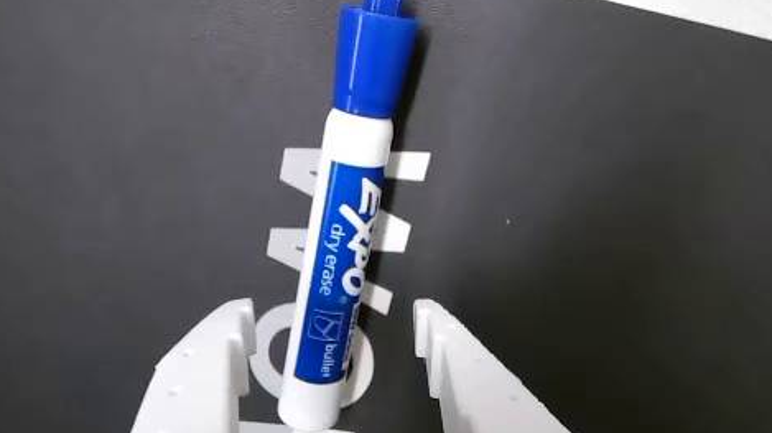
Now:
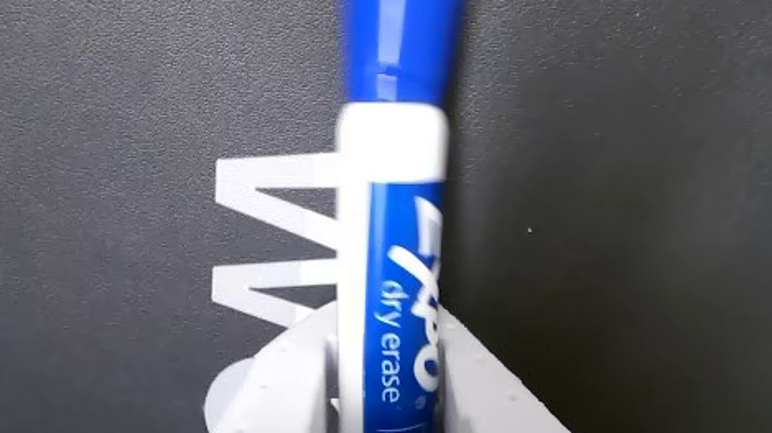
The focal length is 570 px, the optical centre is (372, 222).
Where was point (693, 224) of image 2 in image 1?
[626, 228]
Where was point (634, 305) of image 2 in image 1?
[581, 286]
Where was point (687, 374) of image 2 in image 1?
[620, 346]
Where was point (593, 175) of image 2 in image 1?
[554, 184]
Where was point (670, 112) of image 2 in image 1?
[610, 143]
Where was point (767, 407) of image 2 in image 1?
[684, 380]
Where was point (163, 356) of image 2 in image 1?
[225, 296]
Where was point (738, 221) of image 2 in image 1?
[659, 228]
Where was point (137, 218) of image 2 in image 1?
[222, 187]
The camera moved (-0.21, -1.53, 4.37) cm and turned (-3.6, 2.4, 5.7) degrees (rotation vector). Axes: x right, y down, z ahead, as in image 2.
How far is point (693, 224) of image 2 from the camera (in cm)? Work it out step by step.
Same point in image 1: (626, 228)
Lens distortion: small
With the camera's turn undone = (626, 228) rotated by (3.6, -2.4, -5.7) degrees = (596, 169)
Shift in x = 596 - 693 = -97 px
Pixels from centre = 596 - 372 = 224 px
Depth = (focal length × move right - pixels from centre × move ahead) / shift = (570 × (-0.21) - 224 × 4.37) / (-97) = (-119.7 - 978.88) / (-97) = -1098.58 / (-97) = 11.3 cm
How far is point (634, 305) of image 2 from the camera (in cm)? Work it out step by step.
Same point in image 1: (581, 286)
Lens distortion: small
With the camera's turn undone = (581, 286) rotated by (3.6, -2.4, -5.7) degrees = (557, 230)
Shift in x = 557 - 634 = -77 px
Pixels from centre = 557 - 372 = 185 px
Depth = (focal length × move right - pixels from centre × move ahead) / shift = (570 × (-0.21) - 185 × 4.37) / (-77) = (-119.7 - 808.45) / (-77) = -928.15 / (-77) = 12.1 cm
